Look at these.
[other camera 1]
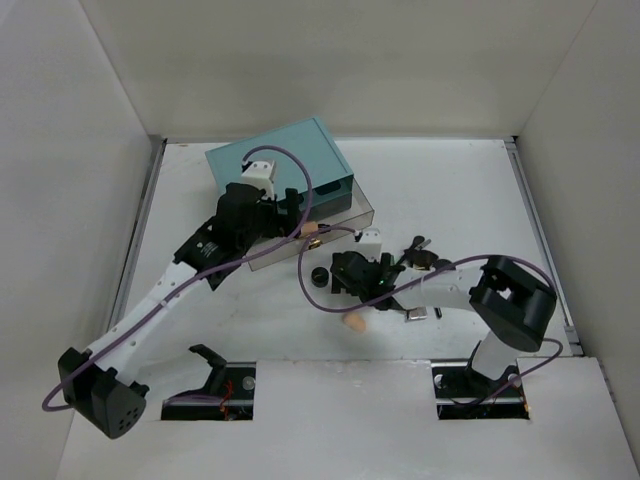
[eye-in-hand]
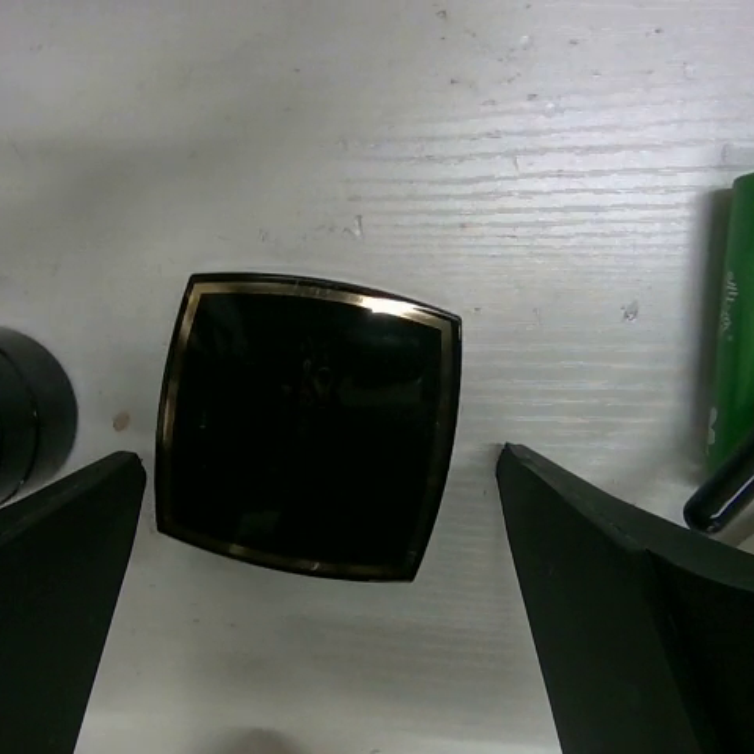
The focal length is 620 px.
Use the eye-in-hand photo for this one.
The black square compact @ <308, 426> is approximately 7 cm in width.
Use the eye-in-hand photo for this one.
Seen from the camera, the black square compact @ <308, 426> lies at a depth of 14 cm.
